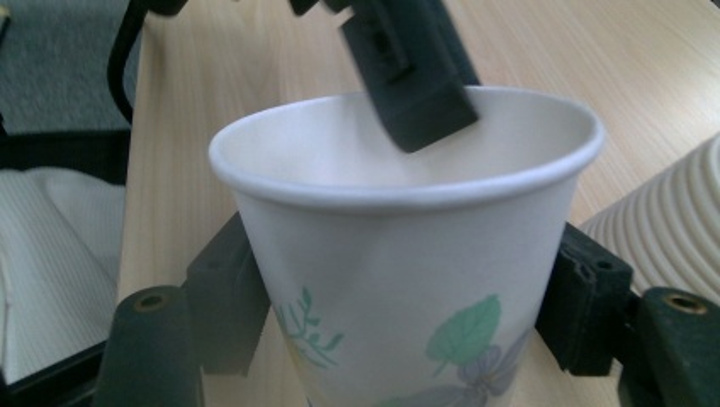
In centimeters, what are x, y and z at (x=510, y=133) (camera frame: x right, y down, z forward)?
(3.4, -1.6, 8.2)

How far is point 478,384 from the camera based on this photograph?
7.2 cm

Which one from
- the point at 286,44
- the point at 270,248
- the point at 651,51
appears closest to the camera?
the point at 270,248

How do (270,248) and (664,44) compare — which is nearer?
(270,248)

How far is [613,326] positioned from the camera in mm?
72

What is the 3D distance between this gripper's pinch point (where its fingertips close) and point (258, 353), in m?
0.089

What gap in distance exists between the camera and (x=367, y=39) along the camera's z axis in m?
0.094

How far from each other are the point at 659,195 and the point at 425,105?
0.106 m

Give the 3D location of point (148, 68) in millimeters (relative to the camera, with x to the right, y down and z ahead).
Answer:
(-134, -85, 232)

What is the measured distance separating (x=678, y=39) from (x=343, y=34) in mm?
442

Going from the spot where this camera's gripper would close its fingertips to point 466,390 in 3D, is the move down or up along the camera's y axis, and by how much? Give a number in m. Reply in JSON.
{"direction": "down", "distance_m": 0.030}

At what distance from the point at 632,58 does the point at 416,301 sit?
399mm

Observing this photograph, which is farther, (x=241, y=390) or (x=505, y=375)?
(x=241, y=390)

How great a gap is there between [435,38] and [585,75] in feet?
0.942

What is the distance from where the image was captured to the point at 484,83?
0.279m

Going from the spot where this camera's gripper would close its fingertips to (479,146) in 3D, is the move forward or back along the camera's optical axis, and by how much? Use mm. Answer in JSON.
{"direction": "back", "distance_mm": 26}

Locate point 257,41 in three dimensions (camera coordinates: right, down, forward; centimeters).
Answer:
(-7.2, -11.5, 26.1)

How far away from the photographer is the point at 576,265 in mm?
74

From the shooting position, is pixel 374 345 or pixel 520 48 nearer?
pixel 374 345

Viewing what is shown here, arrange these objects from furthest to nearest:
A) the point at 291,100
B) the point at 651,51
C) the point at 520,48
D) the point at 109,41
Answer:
the point at 109,41 > the point at 651,51 > the point at 520,48 > the point at 291,100

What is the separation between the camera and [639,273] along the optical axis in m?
0.135

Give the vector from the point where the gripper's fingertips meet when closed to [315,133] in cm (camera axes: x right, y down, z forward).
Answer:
(-2.0, -2.4, -1.8)

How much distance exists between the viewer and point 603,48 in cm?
33.6

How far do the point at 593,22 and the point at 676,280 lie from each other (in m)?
0.334

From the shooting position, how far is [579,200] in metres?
0.234

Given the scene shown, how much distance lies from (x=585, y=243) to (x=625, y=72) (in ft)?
1.082

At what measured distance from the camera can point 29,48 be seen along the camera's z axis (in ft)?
3.547
